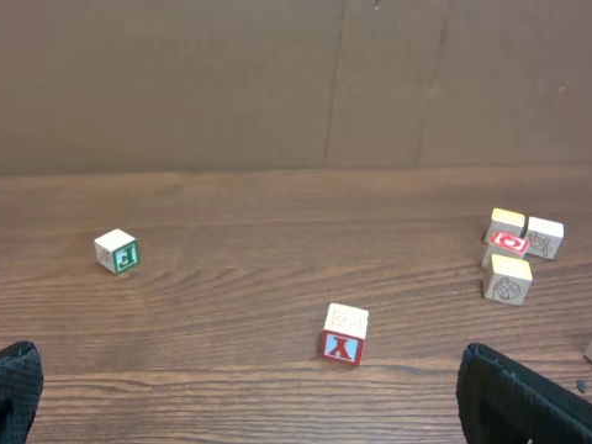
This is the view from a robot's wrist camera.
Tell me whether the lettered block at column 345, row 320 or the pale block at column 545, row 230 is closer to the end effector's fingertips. The lettered block
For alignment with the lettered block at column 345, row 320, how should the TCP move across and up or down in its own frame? 7.7 cm right, 12.5 cm down
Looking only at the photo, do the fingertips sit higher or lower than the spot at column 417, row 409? Higher
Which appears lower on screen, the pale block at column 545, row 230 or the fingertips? The fingertips
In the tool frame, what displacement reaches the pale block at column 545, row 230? 31.1 cm right, 11.5 cm down, 29.5 cm forward
